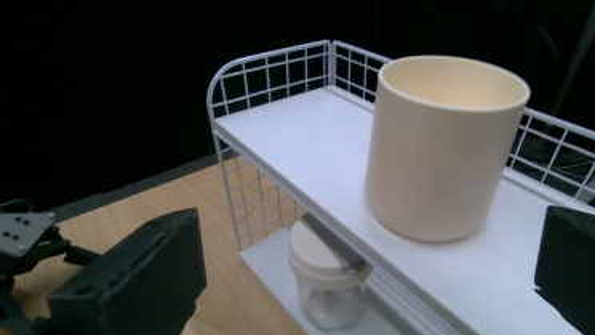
### How wide is the white cup, for grasping purposes?
1) 155 millimeters
2) 73 millimeters
2) 73 millimeters

### What is the maximum extent of the white cup?
1) 80 millimeters
2) 117 millimeters
2) 117 millimeters

### Give an estimate of the distance between the rack seen at (458, 324) and the white cup seen at (443, 117).
1) 104 millimeters
2) 206 millimeters
1) 104 millimeters

### I'd like the distance from the camera to the rack.
1) 176 millimeters
2) 104 millimeters
1) 176 millimeters

